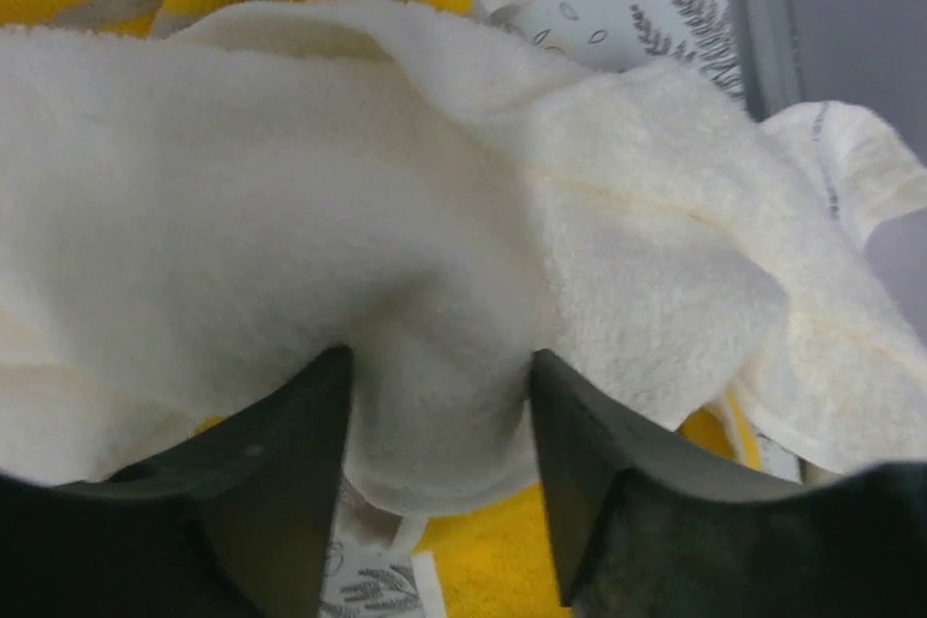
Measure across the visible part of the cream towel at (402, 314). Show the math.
Physical span ≈ 14.2 cm
Opposite edges: (402, 2), (402, 555)
Span in the image = 555 - 2 = 553 px
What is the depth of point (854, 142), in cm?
22.2
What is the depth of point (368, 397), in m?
0.14
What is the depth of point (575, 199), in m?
0.15
